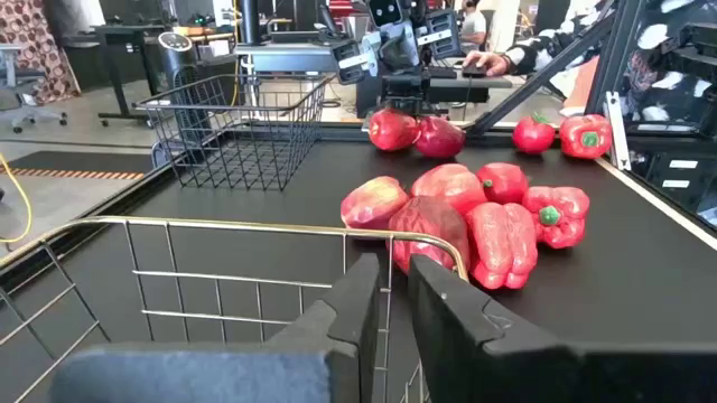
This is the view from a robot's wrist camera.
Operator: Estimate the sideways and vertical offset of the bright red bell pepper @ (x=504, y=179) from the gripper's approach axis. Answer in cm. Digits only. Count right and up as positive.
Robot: 14.8, -5.6
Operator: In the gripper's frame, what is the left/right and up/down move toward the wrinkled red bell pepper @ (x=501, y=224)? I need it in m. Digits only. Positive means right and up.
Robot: 0.118, -0.076
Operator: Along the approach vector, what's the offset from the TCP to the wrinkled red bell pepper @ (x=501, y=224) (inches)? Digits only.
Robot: 8.4
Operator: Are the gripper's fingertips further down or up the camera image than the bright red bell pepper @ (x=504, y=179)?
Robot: down
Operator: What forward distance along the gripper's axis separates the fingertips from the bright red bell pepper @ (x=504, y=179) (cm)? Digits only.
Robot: 29.2
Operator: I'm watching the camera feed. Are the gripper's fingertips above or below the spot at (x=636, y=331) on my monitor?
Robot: above
